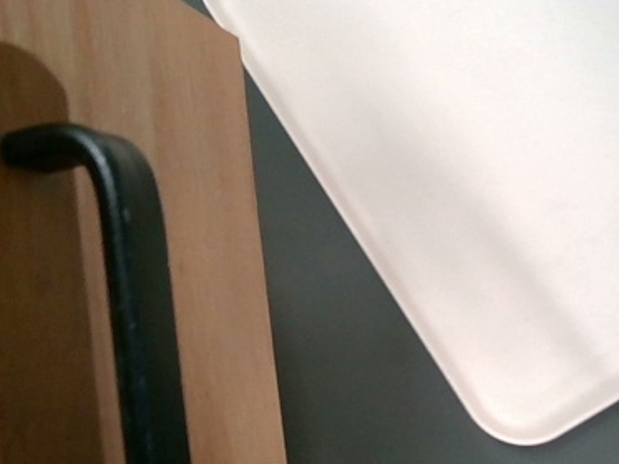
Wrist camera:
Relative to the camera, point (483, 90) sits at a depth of 14.0 inches.
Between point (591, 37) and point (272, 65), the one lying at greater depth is point (272, 65).
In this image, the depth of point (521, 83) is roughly 13.6 inches.
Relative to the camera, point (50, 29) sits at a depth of 7.1 inches.
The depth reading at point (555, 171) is 13.2 inches.
